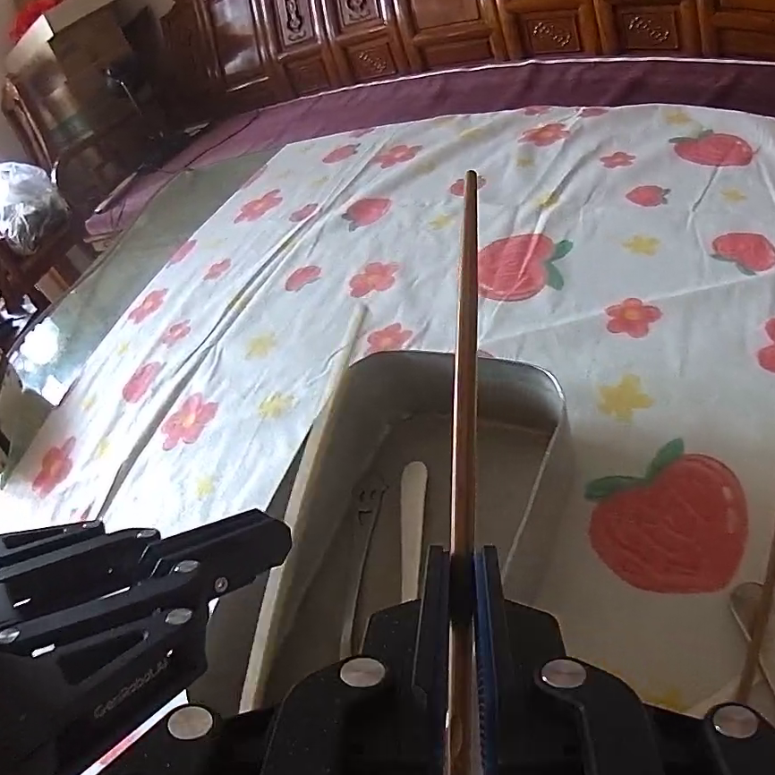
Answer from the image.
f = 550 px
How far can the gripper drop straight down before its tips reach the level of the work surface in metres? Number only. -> 0.123
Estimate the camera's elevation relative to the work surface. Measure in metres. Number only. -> 0.244
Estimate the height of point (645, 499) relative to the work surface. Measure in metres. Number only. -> 0.000
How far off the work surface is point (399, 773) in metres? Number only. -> 0.168
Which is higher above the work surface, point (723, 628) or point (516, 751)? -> point (516, 751)
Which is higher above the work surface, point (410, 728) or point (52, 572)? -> point (410, 728)
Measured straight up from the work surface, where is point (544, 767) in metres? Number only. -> 0.162
